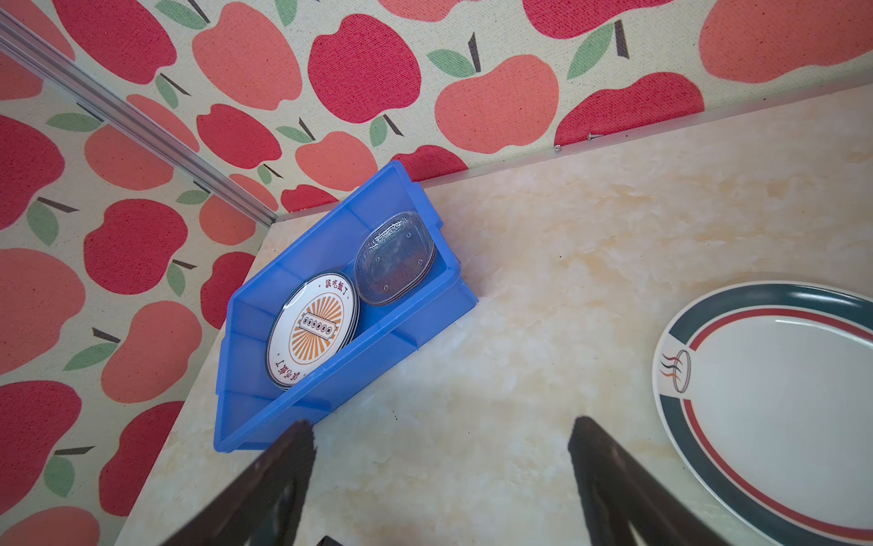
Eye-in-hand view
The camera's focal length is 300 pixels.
With the gripper at the image centre, which of its sides is more likely to bump the green-rimmed plate @ (762,366), right or left? Answer: right
After spinning the image a full circle, would the green-rimmed plate @ (762,366) lie right or left of centre? Answer: right
